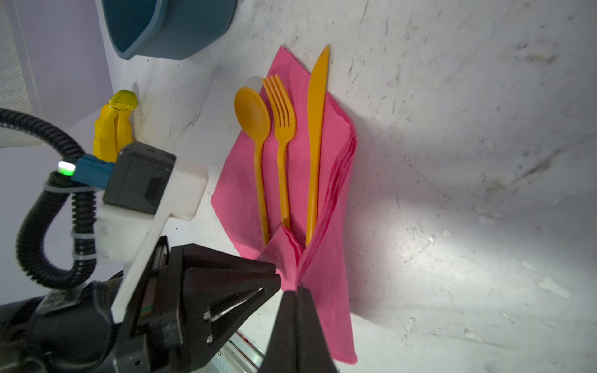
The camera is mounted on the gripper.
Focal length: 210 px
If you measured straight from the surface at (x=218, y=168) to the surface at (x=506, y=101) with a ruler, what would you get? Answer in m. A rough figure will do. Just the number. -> 0.25
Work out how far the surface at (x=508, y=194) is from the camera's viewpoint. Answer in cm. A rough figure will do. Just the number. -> 10
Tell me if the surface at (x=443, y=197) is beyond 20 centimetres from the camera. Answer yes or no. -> No.
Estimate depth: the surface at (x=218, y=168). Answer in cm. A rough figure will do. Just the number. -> 26
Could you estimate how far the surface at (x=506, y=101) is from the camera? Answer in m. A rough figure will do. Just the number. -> 0.10
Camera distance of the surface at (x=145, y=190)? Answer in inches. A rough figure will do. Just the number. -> 5
